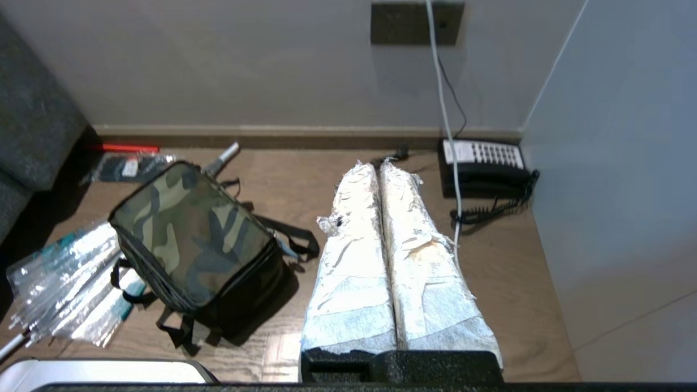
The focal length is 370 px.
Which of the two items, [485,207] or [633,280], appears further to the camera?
[485,207]

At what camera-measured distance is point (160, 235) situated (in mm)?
689

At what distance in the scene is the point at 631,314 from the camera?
0.559 m

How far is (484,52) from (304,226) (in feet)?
1.873

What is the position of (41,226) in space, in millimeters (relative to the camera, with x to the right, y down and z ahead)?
(-781, 78, 905)

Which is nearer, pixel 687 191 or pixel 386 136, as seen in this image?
pixel 687 191

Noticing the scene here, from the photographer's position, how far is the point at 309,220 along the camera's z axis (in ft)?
2.976

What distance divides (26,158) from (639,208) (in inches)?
46.23

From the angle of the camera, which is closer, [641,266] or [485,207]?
[641,266]

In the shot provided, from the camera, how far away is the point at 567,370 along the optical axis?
0.706 metres

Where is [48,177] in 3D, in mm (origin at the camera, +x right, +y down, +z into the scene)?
(-705, -43, 837)

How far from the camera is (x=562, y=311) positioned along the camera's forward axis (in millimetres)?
760

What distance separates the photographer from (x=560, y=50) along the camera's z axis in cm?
77.2

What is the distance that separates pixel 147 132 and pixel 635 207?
44.18 inches

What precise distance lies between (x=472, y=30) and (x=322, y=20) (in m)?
0.308

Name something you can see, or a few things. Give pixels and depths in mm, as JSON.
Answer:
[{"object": "telephone", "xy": [483, 164], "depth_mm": 901}]

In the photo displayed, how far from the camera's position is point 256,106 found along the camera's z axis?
926 mm

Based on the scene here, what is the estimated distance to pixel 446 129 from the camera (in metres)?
0.965
